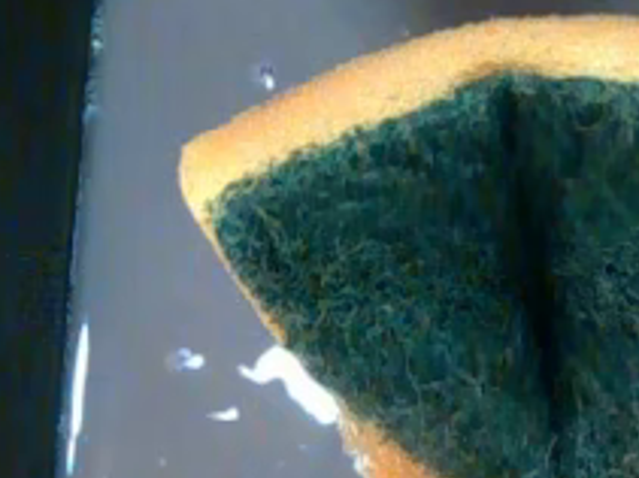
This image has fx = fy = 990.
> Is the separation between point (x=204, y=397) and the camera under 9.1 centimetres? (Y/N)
N
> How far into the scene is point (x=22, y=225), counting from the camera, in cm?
19.6 centimetres
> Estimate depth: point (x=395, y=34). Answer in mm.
193 millimetres
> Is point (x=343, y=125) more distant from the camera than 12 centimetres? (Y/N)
N
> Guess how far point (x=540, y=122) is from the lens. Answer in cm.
8.0 centimetres
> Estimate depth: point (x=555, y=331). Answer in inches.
3.2 inches
